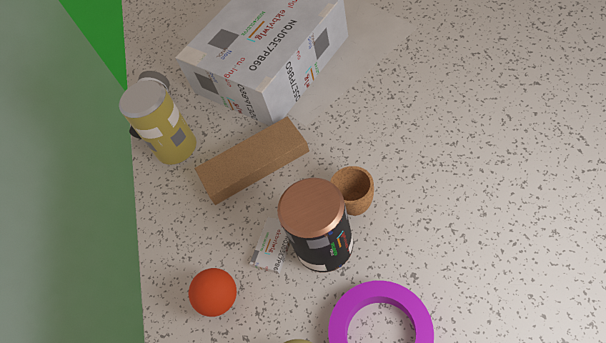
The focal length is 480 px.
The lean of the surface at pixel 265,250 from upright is 90°.
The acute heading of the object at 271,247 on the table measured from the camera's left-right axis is 72°.
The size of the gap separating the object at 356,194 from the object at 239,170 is 3.3 inches.
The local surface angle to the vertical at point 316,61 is 0°.
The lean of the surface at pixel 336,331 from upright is 90°.
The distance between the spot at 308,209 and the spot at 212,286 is 5.7 inches.
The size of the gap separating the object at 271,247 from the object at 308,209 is 0.3 inches.
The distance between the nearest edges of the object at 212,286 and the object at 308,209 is 3.2 inches.
